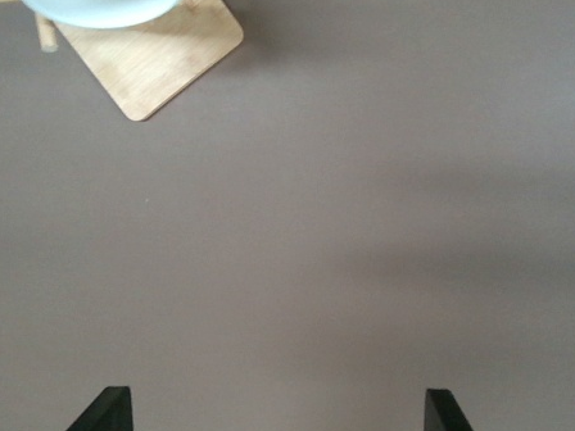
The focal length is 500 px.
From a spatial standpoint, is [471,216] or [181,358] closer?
[471,216]

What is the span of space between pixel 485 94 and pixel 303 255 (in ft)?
0.901

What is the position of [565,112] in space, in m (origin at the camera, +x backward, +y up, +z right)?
(-0.538, 0.114, 0.308)

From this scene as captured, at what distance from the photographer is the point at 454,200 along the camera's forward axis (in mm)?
565

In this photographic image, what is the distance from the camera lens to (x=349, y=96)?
1.817 ft

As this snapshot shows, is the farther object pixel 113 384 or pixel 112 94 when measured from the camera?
pixel 113 384

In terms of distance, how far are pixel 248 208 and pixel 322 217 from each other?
8.7cm

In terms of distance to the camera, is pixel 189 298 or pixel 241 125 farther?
pixel 189 298

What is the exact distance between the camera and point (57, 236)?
60.9cm

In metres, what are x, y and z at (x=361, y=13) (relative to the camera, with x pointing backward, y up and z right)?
(-0.537, 0.218, 0.080)

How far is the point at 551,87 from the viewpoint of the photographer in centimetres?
53.4

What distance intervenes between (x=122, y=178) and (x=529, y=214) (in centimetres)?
47.4

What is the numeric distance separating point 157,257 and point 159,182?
0.090m

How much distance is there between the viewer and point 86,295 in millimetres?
620

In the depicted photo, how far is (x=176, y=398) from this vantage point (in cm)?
63.7

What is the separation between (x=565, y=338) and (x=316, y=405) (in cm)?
31.8

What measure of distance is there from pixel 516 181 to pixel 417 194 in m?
0.113

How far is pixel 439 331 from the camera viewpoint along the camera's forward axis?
594mm

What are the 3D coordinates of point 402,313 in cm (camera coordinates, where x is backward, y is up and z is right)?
(-59.3, -11.9, 13.9)

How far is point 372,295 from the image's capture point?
0.592 metres

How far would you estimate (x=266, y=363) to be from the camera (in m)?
0.619
